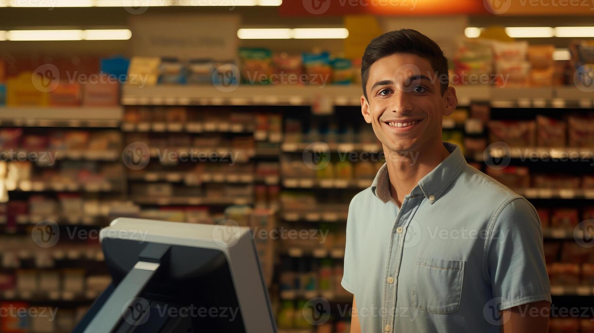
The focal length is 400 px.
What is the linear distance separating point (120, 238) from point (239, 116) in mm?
3007

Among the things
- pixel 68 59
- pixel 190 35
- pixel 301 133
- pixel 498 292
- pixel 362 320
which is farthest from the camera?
pixel 68 59

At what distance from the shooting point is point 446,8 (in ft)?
14.0

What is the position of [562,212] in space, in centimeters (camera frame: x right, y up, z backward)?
(235, -40, -352)

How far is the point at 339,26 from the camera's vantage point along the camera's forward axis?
648cm

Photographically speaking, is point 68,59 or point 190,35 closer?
point 190,35

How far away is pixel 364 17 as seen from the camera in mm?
3898

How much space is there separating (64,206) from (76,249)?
0.45 meters

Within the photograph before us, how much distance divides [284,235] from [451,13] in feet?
9.66

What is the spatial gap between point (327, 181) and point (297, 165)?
0.32m

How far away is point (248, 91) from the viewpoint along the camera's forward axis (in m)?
3.69

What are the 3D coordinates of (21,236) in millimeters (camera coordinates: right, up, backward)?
(-2817, -718, -4070)

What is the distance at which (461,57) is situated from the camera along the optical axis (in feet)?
11.8

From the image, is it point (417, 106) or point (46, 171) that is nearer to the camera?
point (417, 106)

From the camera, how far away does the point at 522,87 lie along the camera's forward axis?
350cm

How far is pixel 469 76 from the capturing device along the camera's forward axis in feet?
11.7

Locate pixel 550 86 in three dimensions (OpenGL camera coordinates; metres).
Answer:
(2.27, 0.72, -3.56)

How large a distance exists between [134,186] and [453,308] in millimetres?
3609

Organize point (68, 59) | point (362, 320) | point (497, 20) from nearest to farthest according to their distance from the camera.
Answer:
1. point (362, 320)
2. point (68, 59)
3. point (497, 20)

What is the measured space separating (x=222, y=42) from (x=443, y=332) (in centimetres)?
407

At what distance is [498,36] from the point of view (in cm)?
396

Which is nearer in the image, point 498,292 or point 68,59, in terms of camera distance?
point 498,292

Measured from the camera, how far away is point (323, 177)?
372 cm
